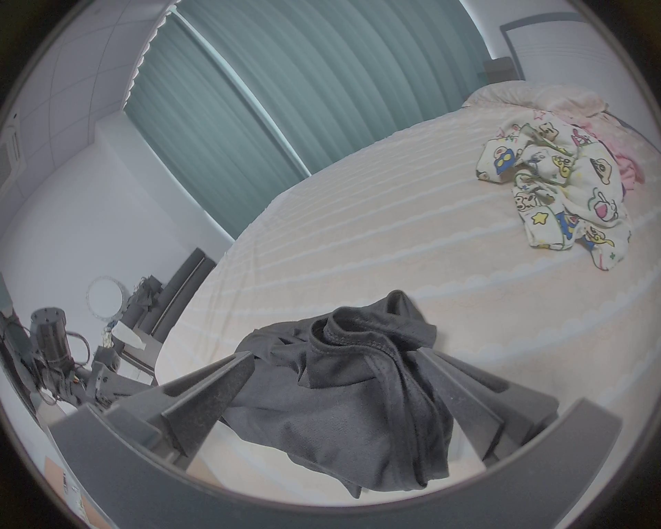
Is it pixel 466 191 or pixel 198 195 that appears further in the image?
pixel 198 195

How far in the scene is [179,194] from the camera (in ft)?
5.997

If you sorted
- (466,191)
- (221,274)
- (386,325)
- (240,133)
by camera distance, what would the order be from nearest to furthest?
(386,325) → (466,191) → (221,274) → (240,133)

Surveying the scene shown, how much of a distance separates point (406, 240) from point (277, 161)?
1666 millimetres

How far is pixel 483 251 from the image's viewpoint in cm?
17.8

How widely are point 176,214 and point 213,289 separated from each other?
2.037 metres

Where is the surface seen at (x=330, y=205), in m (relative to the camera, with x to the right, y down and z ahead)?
(0.001, -0.192, 0.561)

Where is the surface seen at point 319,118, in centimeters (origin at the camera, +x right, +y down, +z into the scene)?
(-8.5, -115.0, 116.4)

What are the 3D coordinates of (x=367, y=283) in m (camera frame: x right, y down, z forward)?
(0.054, 0.028, 0.256)

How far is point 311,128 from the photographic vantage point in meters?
1.233

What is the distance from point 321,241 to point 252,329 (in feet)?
0.811

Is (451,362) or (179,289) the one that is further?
(179,289)

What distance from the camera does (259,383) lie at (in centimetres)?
19.3

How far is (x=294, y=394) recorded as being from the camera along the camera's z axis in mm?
160

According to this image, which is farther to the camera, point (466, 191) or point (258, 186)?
point (258, 186)

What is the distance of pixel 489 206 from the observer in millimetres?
210

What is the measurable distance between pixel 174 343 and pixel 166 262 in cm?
187.8

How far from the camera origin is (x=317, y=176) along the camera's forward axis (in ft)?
3.602

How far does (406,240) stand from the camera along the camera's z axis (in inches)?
10.59

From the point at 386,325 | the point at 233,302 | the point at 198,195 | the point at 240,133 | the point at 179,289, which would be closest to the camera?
the point at 386,325

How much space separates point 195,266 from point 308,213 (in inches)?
81.06

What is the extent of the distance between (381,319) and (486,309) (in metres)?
0.119

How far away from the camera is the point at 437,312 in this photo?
0.560 ft
